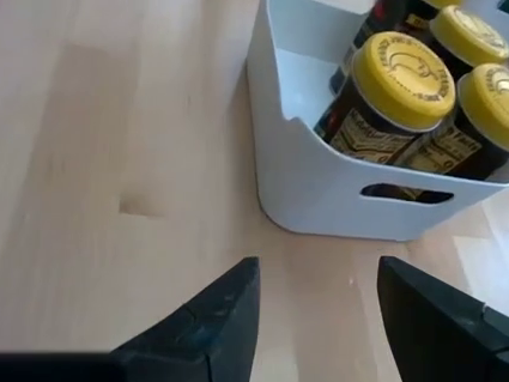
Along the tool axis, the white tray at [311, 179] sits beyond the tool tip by 9.0 cm.
